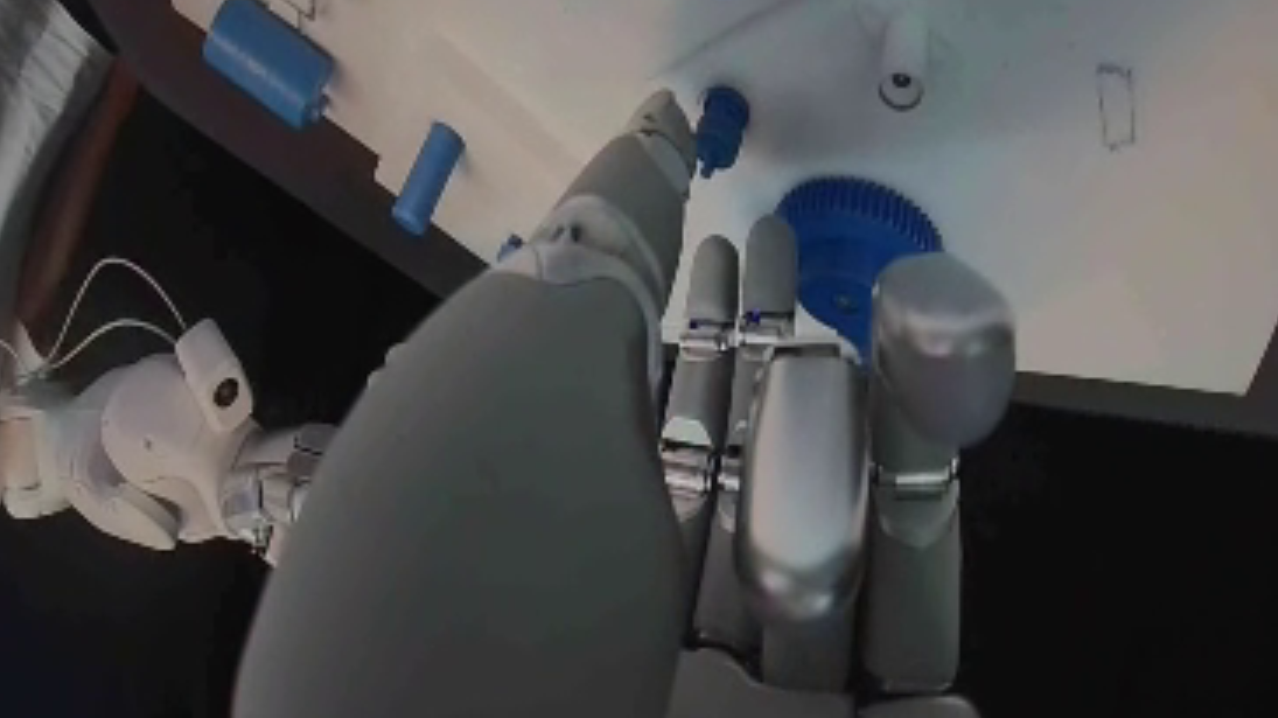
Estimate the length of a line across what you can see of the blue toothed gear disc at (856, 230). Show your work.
Actual span ≈ 4.4 cm
Endpoints: (805, 307), (885, 188)
Span in pixels = √((885 - 805)² + (307 - 188)²) = 143 px
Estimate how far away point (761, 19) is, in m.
0.098
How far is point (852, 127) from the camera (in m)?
0.112
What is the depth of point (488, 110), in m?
0.170
